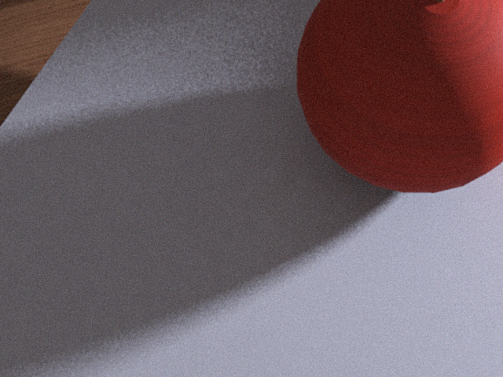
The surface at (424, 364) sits 23 cm from the camera.
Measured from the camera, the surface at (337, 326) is 23 cm away.
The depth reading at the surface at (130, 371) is 23 cm.
